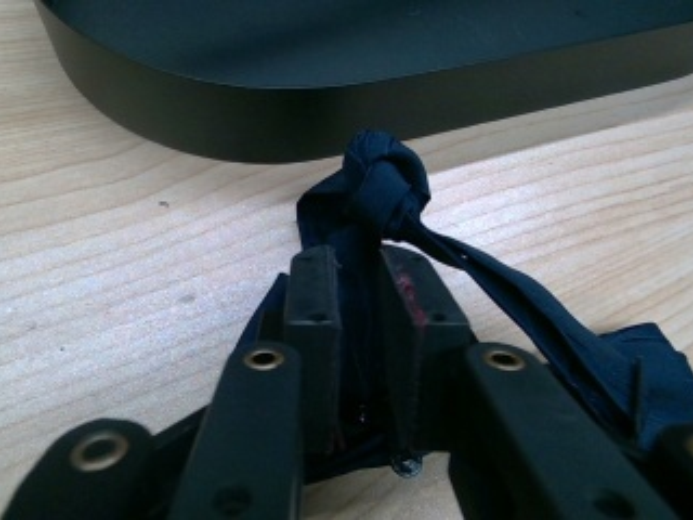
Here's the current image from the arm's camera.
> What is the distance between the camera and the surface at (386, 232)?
0.101 m
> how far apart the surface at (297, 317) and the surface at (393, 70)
0.125 m
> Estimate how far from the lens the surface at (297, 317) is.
0.076 m
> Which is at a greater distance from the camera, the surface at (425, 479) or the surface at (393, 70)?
The surface at (393, 70)
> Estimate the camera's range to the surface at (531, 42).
0.193 m
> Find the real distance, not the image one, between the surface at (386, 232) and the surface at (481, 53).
0.119 m
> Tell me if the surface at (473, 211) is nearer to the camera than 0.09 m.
No
